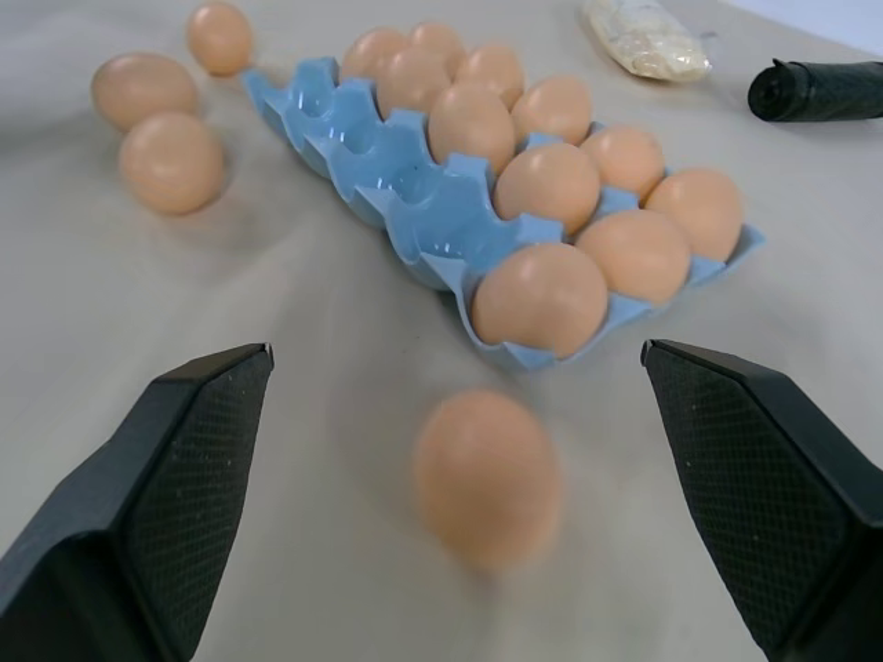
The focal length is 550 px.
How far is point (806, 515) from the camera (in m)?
0.062
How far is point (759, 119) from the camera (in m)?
0.398
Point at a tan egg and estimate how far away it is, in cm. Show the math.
Position in the image: (541, 299)
Endpoints: (478, 284), (606, 309)
Span in the image = √((606 - 478)² + (309 - 284)²) = 130 px
Actual span ≈ 4.2 cm
Distance from the camera = focal length · actual span / span in the image = 550 · 4.2 / 130 = 17.8 cm
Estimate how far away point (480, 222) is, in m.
0.223
